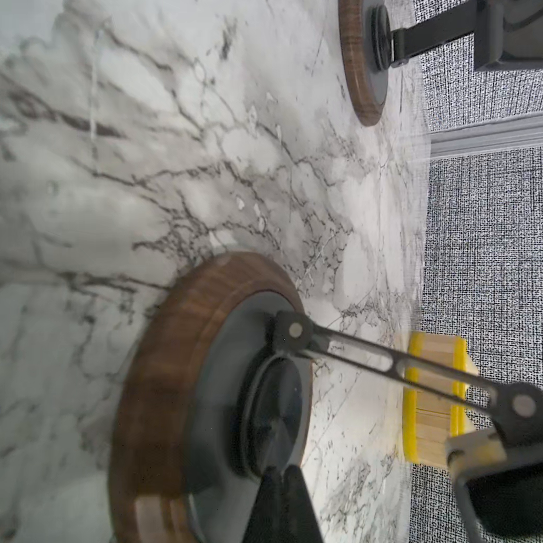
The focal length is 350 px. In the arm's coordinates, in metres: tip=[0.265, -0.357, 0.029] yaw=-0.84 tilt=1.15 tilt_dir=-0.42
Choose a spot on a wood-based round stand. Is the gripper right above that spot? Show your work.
Wood-based round stand: pixel (185, 479)
Going straight down, the gripper lands at: (262, 477)
Gap right in the picture ≈ -0.023 m
Gap up in the picture ≈ 0.011 m
Picture right, in the arm's axes = (cos(yaw), sin(yaw)) = (cos(-0.84), sin(-0.84)) = (0.667, -0.745)
Picture up, in the arm's axes = (-sin(yaw), cos(yaw)) = (0.745, 0.667)
Move = gap right × picture right + gap up × picture up = -0.023 × (0.667, -0.745) + 0.011 × (0.745, 0.667) = (-0.007, 0.024) m
New position = tip + move = (0.265, -0.357) + (-0.007, 0.024) = (0.258, -0.333) m
Length of the move = √((-0.007)² + 0.024²) = 0.025 m
Lined up (within 0.02 m)? 0.025 ≥ 0.02, so no
